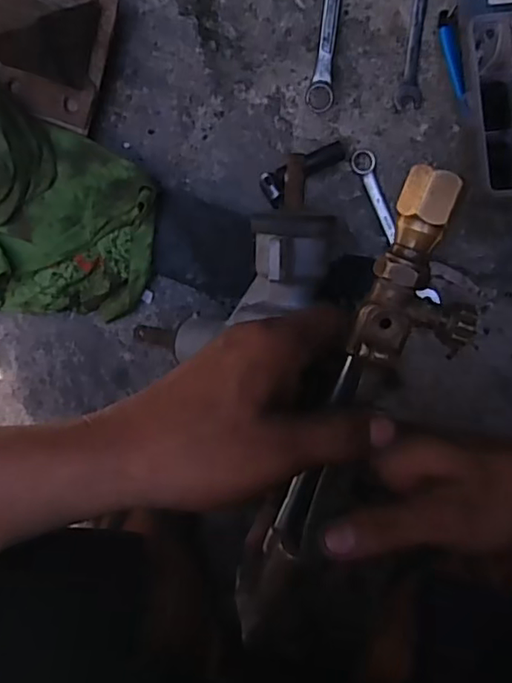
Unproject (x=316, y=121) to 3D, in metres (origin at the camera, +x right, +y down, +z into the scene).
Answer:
(0.058, -0.211, 0.542)

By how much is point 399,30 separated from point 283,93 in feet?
0.382

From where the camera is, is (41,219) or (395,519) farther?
(41,219)

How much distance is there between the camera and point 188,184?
562 millimetres

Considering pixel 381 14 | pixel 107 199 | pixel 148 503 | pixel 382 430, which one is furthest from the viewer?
pixel 107 199

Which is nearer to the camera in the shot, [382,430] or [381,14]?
[382,430]

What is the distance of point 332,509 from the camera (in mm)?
274

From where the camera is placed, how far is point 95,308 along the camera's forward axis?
22.95 inches

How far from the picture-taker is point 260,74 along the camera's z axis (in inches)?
21.32

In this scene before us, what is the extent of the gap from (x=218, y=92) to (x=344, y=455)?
0.427 meters

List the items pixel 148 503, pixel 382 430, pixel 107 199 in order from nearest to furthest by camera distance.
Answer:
1. pixel 148 503
2. pixel 382 430
3. pixel 107 199

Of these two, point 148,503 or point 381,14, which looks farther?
point 381,14

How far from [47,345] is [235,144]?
0.284 metres

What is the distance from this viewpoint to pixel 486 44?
1.355 ft

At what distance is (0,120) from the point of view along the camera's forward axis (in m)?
0.508

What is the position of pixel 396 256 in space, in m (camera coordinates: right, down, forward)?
(0.065, -0.039, 0.262)

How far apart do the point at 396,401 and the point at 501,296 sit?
0.453 ft

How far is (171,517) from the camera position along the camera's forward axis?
0.522 m

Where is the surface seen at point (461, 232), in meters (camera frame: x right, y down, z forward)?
(0.187, -0.100, 0.518)

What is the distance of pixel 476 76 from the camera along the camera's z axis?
15.83 inches

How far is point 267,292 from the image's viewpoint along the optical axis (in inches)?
18.36

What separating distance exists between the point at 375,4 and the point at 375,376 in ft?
1.298

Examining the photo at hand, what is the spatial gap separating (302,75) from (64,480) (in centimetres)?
45.5
